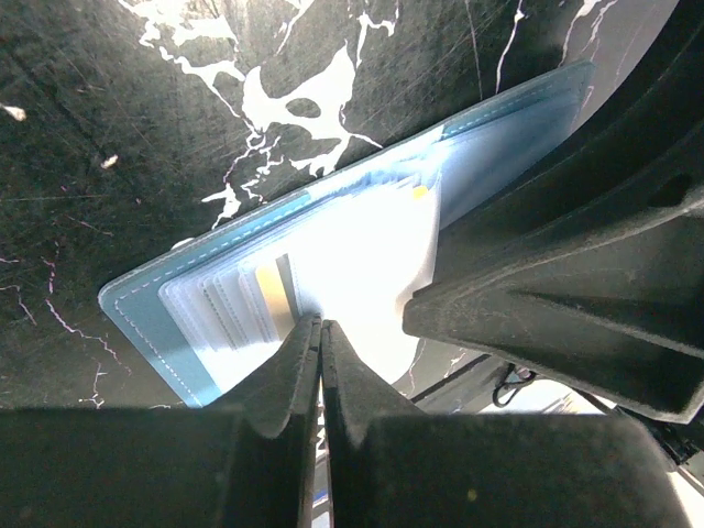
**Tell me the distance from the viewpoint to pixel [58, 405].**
roughly 5.0 inches

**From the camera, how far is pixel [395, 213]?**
roughly 5.8 inches

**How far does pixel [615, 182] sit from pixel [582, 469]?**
roughly 4.8 inches

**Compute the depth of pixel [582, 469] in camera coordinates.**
roughly 1.2 inches

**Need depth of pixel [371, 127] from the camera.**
roughly 4.9 inches

